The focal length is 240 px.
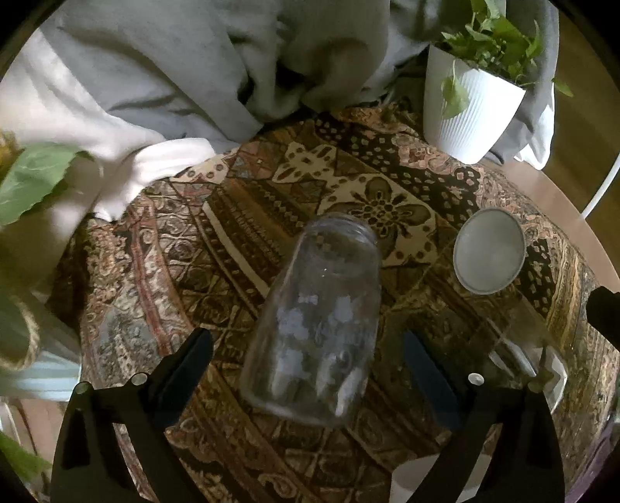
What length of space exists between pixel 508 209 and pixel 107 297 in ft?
1.64

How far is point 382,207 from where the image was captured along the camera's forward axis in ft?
0.75

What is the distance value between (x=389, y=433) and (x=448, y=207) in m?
0.23

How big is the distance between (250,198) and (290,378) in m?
0.20

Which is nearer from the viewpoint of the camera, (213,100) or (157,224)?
(213,100)

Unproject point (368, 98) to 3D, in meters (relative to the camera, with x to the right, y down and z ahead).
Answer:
(0.086, -0.231, 0.271)

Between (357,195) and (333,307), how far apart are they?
159 mm

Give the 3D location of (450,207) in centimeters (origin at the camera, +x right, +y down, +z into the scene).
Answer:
(16.0, -6.1, 22.7)

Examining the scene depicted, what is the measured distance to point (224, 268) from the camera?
0.668 feet

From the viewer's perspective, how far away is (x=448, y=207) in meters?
0.23

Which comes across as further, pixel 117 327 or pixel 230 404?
pixel 117 327

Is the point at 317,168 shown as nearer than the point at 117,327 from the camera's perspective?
No

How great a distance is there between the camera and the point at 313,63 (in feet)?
0.62

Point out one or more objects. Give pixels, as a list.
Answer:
- clear glass jar (318,321)

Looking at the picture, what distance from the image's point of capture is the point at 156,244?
0.22 metres

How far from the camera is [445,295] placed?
0.583ft

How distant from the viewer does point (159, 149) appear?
0.725 feet

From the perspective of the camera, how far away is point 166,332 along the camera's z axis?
0.572 ft
